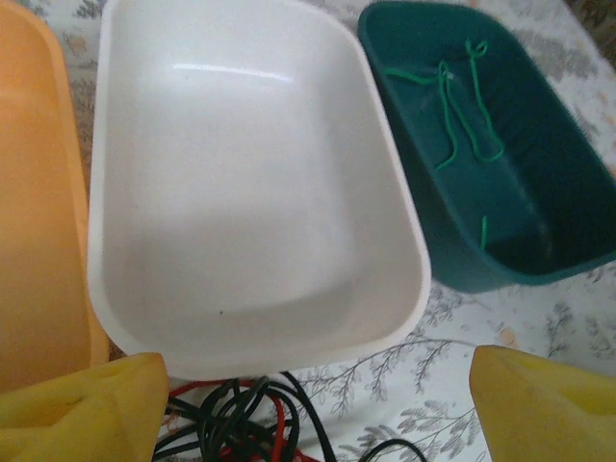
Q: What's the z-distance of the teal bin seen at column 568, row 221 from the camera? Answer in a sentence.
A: The teal bin seen at column 568, row 221 is at a depth of 306 millimetres.
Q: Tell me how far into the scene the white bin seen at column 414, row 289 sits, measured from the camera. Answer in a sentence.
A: In this image, the depth of the white bin seen at column 414, row 289 is roughly 197 millimetres.
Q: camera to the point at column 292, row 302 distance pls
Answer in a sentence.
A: From where the picture was taken, the point at column 292, row 302 is about 235 millimetres away.
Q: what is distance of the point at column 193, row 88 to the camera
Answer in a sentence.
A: The camera is separated from the point at column 193, row 88 by 282 millimetres.
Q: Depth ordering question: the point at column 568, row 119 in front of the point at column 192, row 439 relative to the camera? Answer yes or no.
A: No
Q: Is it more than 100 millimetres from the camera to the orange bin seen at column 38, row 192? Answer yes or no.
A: Yes
